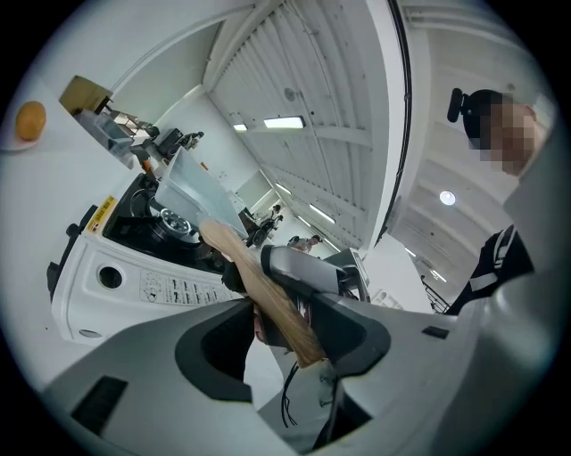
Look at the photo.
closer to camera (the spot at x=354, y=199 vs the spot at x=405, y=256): the spot at x=354, y=199
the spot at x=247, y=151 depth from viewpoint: 18 feet
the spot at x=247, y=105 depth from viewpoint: 9 feet
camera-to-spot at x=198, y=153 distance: 14 feet
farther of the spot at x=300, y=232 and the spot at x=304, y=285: the spot at x=300, y=232
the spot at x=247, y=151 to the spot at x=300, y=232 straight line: 16 feet
